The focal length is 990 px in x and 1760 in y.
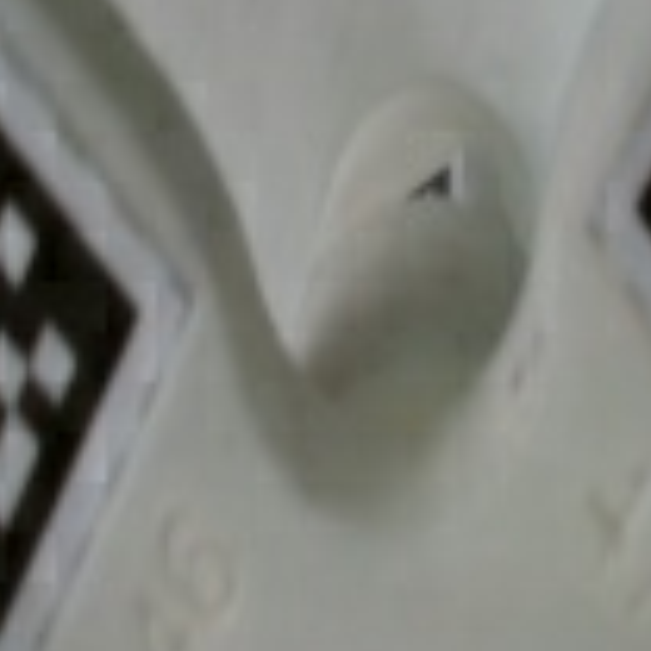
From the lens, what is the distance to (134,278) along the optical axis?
7.7cm

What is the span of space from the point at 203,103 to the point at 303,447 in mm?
112

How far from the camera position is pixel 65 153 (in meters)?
0.076

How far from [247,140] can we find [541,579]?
11.6 centimetres

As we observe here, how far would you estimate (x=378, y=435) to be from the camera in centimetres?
8.2

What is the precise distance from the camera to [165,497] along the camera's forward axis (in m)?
0.080

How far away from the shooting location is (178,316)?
0.254 ft

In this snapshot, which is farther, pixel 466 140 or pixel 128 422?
pixel 466 140

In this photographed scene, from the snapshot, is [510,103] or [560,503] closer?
[560,503]

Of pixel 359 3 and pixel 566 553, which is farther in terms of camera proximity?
pixel 359 3

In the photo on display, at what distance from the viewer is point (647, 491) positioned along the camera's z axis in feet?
0.251

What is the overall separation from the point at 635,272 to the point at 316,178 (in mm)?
118

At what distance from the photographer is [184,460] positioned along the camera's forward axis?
79 millimetres

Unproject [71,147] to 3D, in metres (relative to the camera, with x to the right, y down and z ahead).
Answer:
(-0.019, -0.007, 0.076)

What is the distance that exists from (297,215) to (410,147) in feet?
0.091

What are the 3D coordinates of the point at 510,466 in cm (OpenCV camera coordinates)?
(1.5, 0.6, 7.8)

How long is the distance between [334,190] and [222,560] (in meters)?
0.105

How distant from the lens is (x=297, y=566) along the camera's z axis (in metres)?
0.081

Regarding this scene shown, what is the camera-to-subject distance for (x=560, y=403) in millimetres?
76

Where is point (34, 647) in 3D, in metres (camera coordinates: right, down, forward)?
(-0.024, 0.015, 0.083)

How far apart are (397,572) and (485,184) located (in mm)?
79
